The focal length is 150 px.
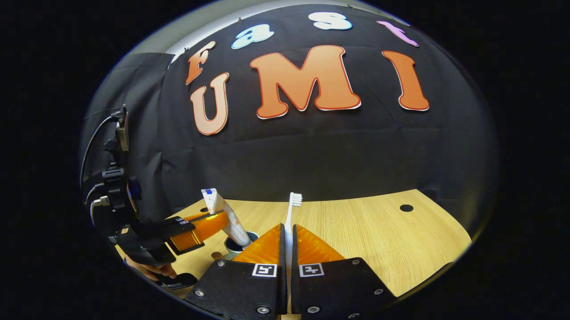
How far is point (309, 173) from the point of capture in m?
0.512

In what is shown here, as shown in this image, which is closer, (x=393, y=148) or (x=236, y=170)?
(x=393, y=148)

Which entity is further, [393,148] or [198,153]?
[198,153]

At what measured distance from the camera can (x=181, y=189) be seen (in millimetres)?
746

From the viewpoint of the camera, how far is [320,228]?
1.204 ft

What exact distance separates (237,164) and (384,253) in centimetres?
63.1

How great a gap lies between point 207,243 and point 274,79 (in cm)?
65.1

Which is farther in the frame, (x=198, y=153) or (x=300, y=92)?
(x=198, y=153)

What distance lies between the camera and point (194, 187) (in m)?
0.735

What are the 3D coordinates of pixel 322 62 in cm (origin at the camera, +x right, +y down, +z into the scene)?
(11.8, -38.5, 34.9)

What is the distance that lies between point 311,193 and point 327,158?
0.173m

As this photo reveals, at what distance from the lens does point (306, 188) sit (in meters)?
0.537

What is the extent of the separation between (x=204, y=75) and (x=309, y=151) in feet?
2.243

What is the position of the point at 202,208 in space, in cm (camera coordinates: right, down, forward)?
(-40.9, 24.5, 57.7)

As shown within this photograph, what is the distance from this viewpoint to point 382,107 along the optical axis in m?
0.348

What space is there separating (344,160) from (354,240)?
0.293 meters

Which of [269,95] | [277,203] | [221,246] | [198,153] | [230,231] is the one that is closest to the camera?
[230,231]

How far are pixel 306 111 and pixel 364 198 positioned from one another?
1.377 feet

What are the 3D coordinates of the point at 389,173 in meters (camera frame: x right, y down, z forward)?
(0.372, 0.040, 0.418)

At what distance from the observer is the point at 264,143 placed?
0.523 m

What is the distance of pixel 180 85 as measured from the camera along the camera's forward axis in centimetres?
55.6

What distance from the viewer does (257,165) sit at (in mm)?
566

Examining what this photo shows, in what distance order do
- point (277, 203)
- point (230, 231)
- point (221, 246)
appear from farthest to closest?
point (277, 203) → point (221, 246) → point (230, 231)
